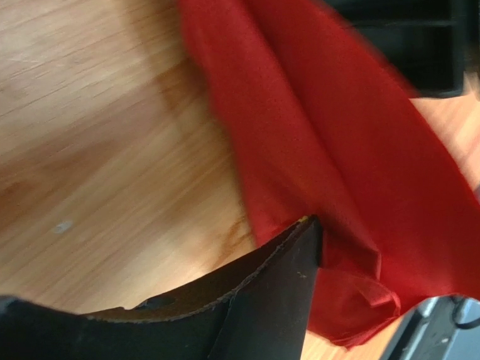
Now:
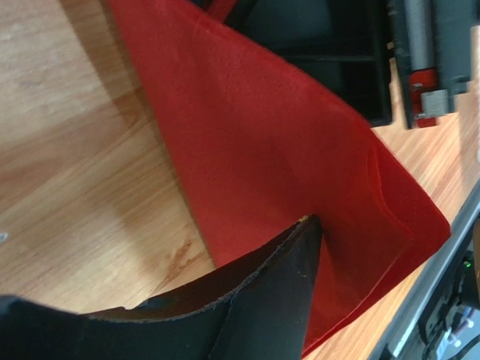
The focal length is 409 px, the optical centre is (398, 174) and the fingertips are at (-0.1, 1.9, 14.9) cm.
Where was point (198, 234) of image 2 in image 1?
[245, 213]
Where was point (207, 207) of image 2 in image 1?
[256, 183]
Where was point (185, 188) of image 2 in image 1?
[236, 165]
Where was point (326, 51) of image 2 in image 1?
[396, 14]
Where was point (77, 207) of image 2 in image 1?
[132, 190]
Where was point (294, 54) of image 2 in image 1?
[362, 18]
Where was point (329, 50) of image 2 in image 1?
[399, 13]
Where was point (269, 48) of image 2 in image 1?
[335, 10]
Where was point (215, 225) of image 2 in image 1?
[262, 201]
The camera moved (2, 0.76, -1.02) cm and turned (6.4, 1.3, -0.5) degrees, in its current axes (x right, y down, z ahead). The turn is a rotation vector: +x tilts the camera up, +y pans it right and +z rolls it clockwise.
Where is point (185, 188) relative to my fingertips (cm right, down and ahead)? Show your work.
Same point in image 1: (236, 165)
Lens distortion: small
Without the rotation = (236, 165) rotated by (-6.4, -1.3, 0.5) degrees = (224, 209)
Parallax in x = 224 - 185 = 39 px
Pixels from centre = 224 - 398 = -174 px
Depth = (focal length * move right - pixels from centre * move ahead) / parallax = (409 * 2 - (-174) * (-1.02)) / 39 = (818 - 177.48) / 39 = 640.52 / 39 = 16.4 cm
Right of the camera = (x - centre x) * depth / focal length = (185 - 398) * 16.4 / 409 = -8.5 cm
Down from the camera = (y - centre y) * depth / focal length = (188 - 174) * 16.4 / 409 = 0.6 cm
From the fingertips = (right, down, depth) - fingertips = (-8.5, 0.6, 16.4) - (-0.1, 1.9, 14.9) = (-8.4, -1.3, 1.5) cm
Between the fingers? no
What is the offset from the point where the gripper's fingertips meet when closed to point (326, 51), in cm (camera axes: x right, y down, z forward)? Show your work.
Same point in image 1: (396, 14)
Lens distortion: small
Without the rotation = (396, 14) rotated by (-6.4, -1.3, 0.5) degrees = (388, 65)
Parallax in x = 388 - 326 = 62 px
Pixels from centre = 388 - 398 = -10 px
Depth = (focal length * move right - pixels from centre * move ahead) / parallax = (409 * 2 - (-10) * (-1.02)) / 62 = (818 - 10.2) / 62 = 807.8 / 62 = 13.0 cm
Right of the camera = (x - centre x) * depth / focal length = (326 - 398) * 13.0 / 409 = -2.3 cm
Down from the camera = (y - centre y) * depth / focal length = (51 - 174) * 13.0 / 409 = -3.9 cm
From the fingertips = (right, down, depth) - fingertips = (-2.3, -3.9, 13.0) - (-0.1, 1.9, 14.9) = (-2.2, -5.8, -1.9) cm
Between the fingers? no
